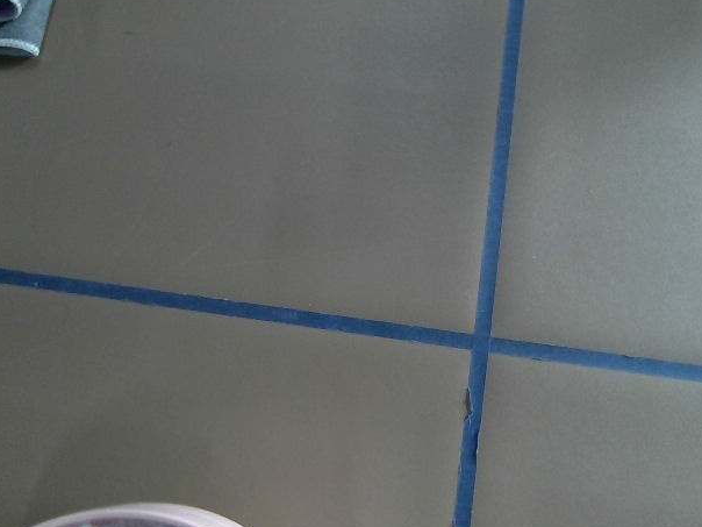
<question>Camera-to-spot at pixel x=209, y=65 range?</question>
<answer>367 mm</answer>
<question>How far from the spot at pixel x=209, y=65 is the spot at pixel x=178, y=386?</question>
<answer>215 mm</answer>
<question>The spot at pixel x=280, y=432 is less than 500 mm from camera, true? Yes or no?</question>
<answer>yes</answer>
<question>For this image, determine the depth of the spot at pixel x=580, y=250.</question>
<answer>341 mm</answer>
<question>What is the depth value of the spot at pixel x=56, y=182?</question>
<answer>359 mm</answer>
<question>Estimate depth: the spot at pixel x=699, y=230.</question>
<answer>341 mm</answer>
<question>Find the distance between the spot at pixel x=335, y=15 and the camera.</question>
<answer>369 mm</answer>
